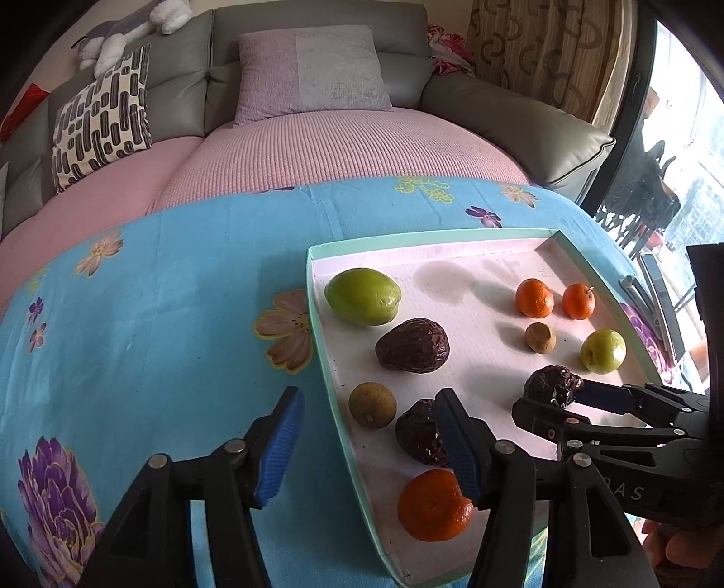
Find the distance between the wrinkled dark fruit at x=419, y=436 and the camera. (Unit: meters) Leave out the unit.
0.128

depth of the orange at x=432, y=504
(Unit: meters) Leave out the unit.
0.104

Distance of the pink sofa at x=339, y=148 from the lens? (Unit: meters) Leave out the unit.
0.387

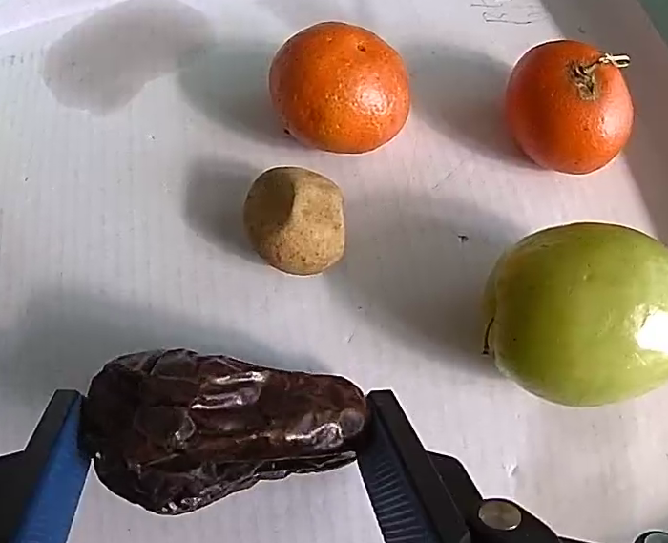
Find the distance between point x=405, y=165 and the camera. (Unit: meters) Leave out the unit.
0.156

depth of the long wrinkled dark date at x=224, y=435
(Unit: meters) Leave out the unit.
0.098

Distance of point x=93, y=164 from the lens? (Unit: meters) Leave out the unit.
0.157

